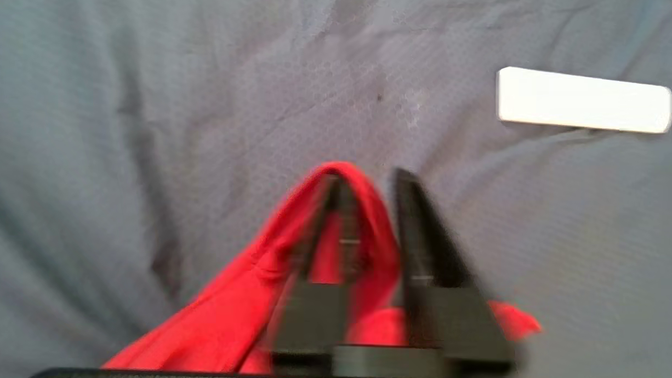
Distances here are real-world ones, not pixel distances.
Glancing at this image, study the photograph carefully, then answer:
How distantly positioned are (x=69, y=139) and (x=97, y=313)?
0.417 feet

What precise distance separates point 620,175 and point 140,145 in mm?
431

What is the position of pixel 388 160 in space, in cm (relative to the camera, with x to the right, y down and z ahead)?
(4.5, -2.4, 29.8)

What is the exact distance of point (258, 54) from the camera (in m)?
0.299

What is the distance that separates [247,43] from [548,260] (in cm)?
32.8

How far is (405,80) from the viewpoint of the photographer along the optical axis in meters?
0.323

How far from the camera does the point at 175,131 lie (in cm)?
27.7

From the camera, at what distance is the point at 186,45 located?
0.289 meters

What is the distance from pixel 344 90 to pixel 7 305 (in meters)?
0.282

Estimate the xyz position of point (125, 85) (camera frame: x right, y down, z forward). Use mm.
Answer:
(-165, -81, 276)

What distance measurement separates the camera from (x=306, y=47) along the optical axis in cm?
30.7

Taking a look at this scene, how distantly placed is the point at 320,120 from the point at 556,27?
27.1 cm

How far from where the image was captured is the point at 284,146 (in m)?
0.290

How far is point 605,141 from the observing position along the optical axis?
0.340 m

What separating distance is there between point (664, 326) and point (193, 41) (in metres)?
0.490

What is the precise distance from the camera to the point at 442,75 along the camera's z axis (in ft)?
1.085

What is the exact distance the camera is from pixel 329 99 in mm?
305

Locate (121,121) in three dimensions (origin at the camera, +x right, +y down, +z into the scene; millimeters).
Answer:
(-164, -52, 270)

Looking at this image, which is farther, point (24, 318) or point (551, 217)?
point (551, 217)

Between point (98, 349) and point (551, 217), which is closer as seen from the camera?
point (98, 349)

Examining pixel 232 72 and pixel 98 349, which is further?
pixel 232 72
